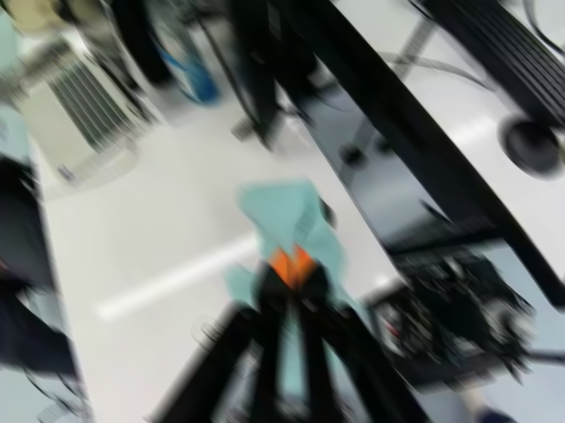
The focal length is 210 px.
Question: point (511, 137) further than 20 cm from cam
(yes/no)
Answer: Yes

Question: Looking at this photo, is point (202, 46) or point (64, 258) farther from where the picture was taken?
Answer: point (202, 46)

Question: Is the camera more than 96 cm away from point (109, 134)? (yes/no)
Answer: No

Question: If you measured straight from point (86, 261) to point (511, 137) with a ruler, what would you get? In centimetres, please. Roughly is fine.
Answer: 73

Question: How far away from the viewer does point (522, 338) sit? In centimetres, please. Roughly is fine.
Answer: 64

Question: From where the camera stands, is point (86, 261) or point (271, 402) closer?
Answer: point (271, 402)

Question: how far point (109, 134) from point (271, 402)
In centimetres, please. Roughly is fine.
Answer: 61

